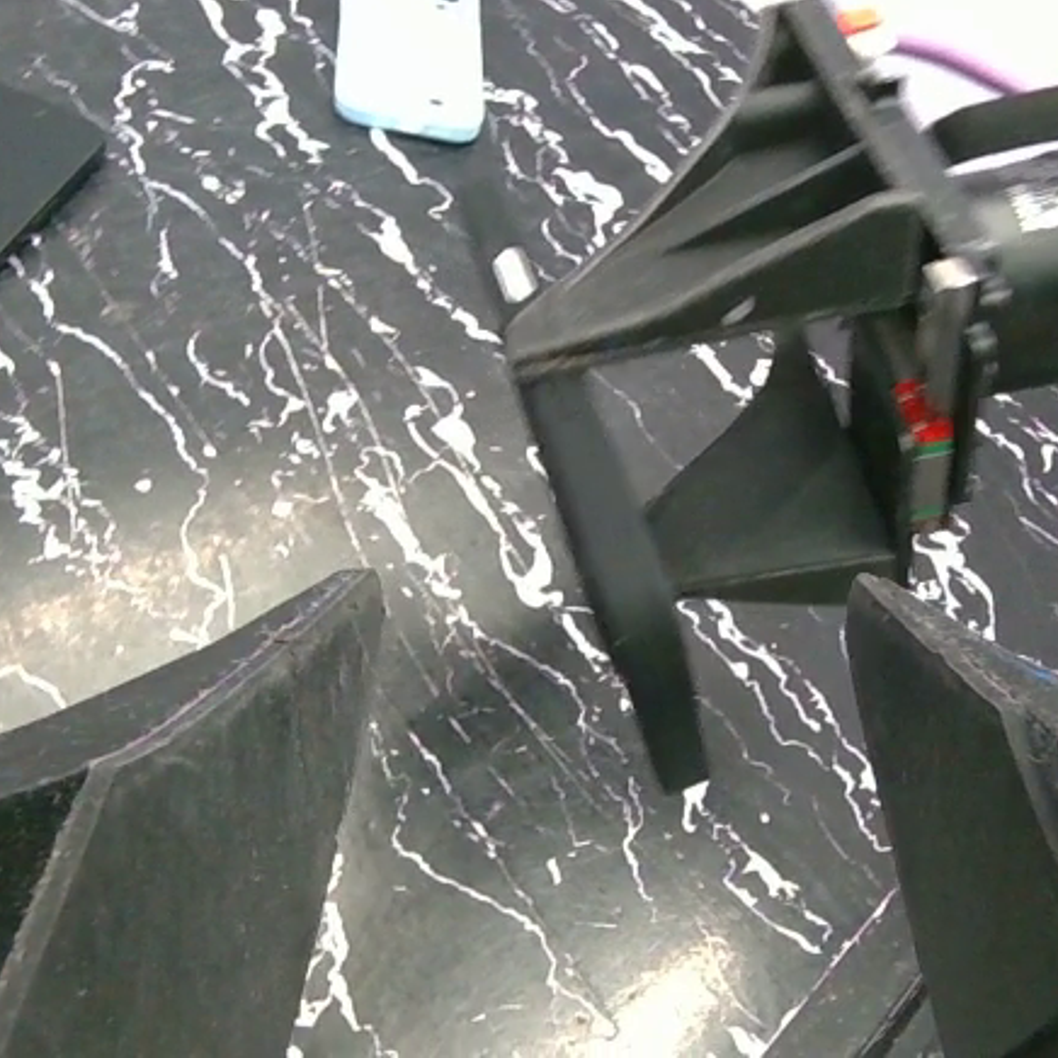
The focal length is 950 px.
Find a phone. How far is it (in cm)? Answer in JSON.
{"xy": [408, 44], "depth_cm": 52.6}
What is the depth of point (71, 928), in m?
0.068
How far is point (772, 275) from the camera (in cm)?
17.7
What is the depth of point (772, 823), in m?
0.364
